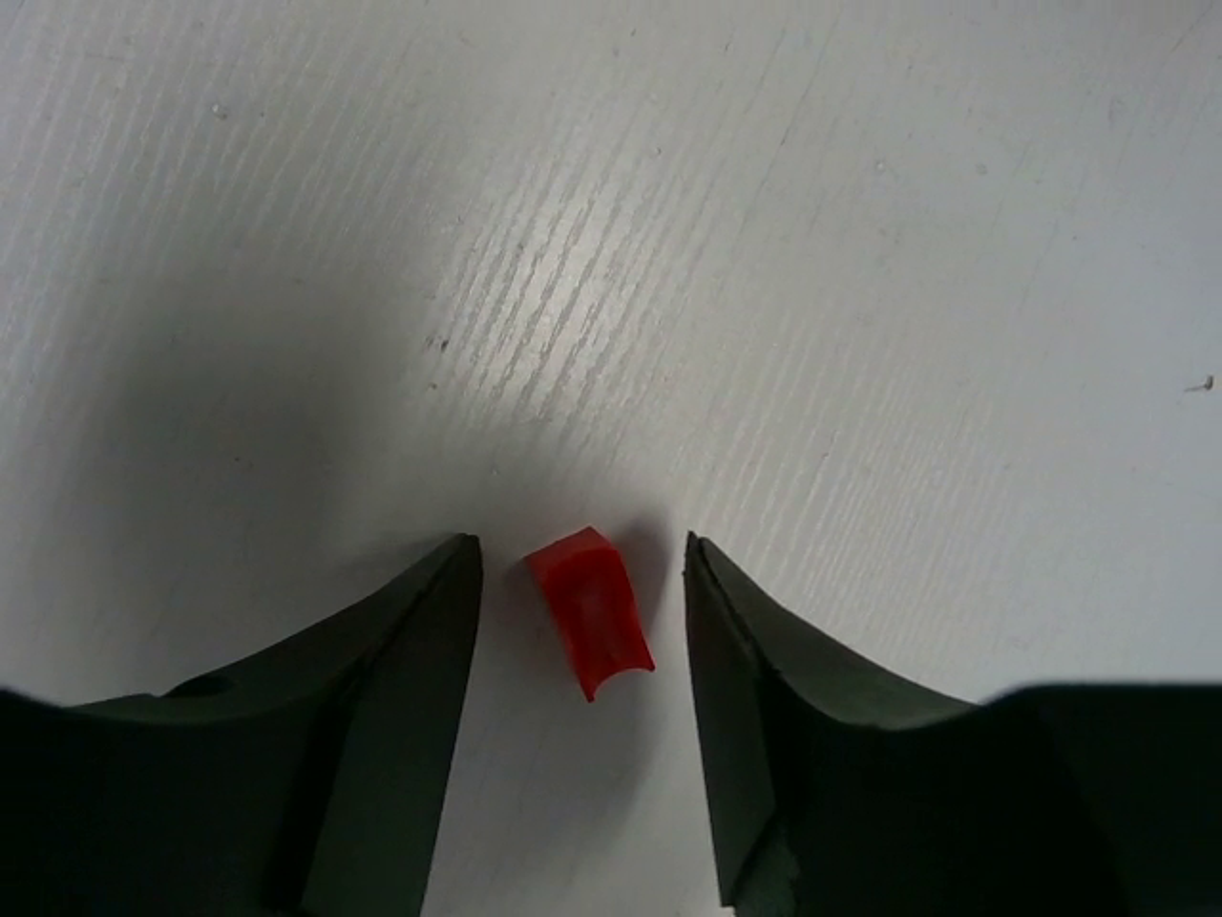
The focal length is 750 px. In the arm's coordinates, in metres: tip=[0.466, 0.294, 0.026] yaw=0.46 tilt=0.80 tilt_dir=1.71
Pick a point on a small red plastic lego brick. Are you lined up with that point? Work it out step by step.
Small red plastic lego brick: at (592, 612)
Spot straight below the gripper: (579, 553)
Gap right in the image ≈ 0.003 m
Gap up in the image ≈ -0.013 m
Image right, in the arm's axes = (cos(yaw), sin(yaw)) = (cos(0.46), sin(0.46)) = (0.896, 0.444)
Image up, in the arm's axes = (-sin(yaw), cos(yaw)) = (-0.444, 0.896)
Move = gap right × image right + gap up × image up = 0.003 × (0.896, 0.444) + (-0.013) × (-0.444, 0.896) = (0.008, -0.010) m
New position = tip + move = (0.466, 0.294) + (0.008, -0.010) = (0.474, 0.284) m
Length of the move = √(0.008² + (-0.010)²) = 0.013 m
Lined up (within 0.02 m)? 0.013 < 0.02, so yes
